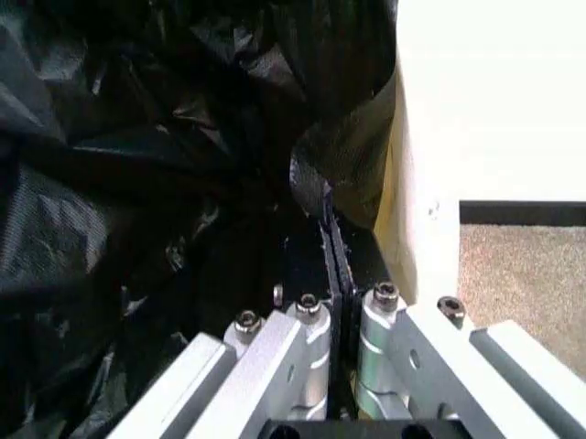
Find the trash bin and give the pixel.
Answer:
(403, 182)

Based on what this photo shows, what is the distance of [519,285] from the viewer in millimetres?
583

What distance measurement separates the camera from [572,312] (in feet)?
1.799

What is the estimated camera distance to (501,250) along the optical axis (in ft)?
2.046

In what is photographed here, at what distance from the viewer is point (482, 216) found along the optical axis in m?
0.644

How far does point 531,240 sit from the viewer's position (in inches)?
24.70

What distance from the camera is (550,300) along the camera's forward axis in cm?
56.3

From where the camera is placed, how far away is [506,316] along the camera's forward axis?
0.555 meters

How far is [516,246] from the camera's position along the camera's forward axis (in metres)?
0.624
